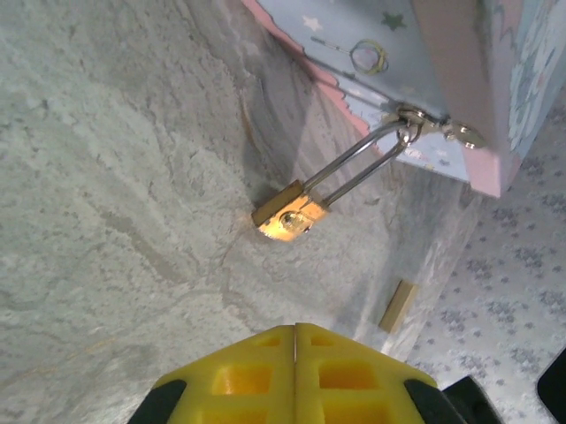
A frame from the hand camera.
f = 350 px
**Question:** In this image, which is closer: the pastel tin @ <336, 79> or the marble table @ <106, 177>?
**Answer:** the marble table

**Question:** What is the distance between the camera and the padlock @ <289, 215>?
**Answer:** 0.144 m

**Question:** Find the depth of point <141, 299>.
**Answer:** 0.128 m

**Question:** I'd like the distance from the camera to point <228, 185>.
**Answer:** 0.139 m

